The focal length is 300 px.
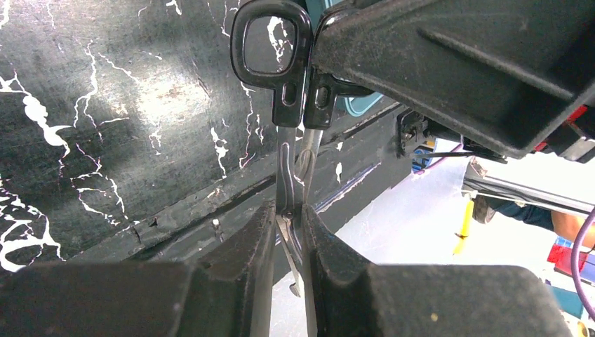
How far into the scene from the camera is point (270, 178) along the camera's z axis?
30.0cm

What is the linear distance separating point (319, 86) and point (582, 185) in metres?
0.76

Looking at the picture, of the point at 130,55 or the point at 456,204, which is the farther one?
the point at 456,204

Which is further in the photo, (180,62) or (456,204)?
(456,204)

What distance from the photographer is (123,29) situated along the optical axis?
17.5 centimetres

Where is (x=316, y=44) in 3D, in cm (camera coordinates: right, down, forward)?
(0.9, -4.5, 10.7)

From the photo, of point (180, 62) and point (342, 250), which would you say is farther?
point (180, 62)

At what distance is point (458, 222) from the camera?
0.83 m

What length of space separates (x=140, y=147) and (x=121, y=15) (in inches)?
3.09

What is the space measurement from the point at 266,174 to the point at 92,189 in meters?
0.14

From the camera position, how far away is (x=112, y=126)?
0.18m

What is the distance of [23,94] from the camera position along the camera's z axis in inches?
6.03

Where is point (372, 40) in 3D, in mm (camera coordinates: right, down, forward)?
(26, -43, 98)

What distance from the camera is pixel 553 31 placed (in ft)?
0.29

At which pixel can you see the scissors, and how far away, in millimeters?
(288, 105), 125 millimeters

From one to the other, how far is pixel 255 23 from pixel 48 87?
143mm

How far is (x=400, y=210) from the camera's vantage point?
1.733 ft

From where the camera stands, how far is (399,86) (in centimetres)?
10.5
